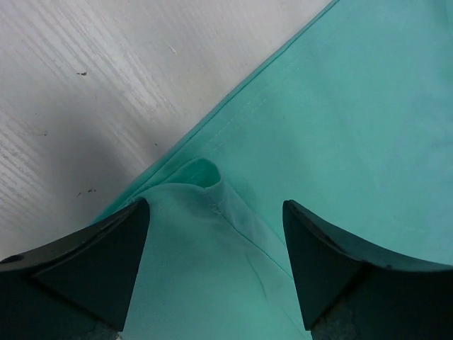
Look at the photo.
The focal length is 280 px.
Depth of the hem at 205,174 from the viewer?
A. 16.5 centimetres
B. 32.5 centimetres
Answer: A.
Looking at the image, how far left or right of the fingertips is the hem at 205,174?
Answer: left: 0.7 centimetres
